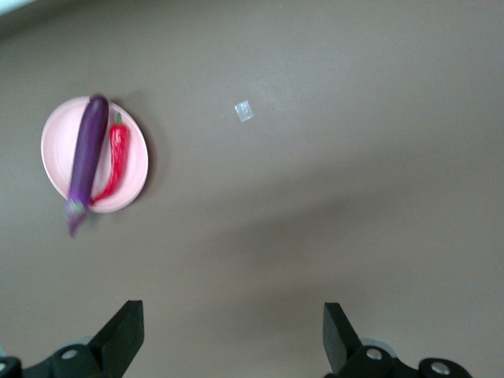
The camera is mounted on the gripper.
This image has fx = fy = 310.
Query: So is the eggplant located at column 93, row 122 left of the fingers, or right of them?
a) right b) left
Result: b) left
Query: Along the gripper's axis, how far is the eggplant located at column 93, row 122 ahead of the jaws?
a) 193 mm b) 340 mm c) 602 mm
Result: b) 340 mm
